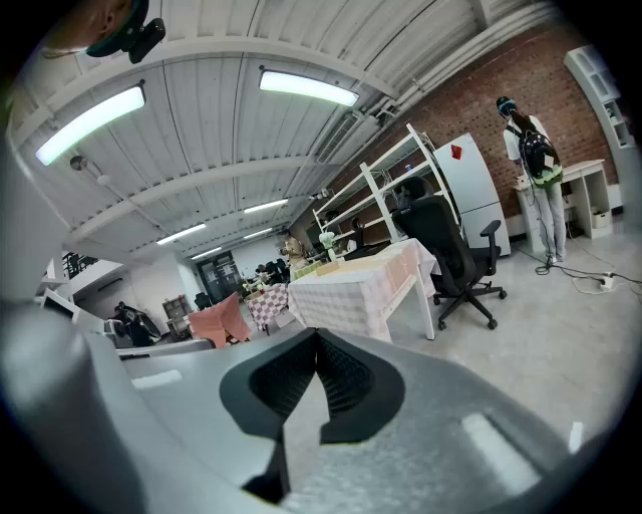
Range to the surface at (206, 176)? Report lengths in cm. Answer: 195.2 cm
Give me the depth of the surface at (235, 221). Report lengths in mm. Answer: 4527 mm
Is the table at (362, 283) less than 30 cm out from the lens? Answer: Nope
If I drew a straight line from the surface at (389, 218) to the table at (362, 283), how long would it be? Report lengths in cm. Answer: 211.6 cm
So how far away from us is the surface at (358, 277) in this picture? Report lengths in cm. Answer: 61.8 cm
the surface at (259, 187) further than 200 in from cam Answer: Nope
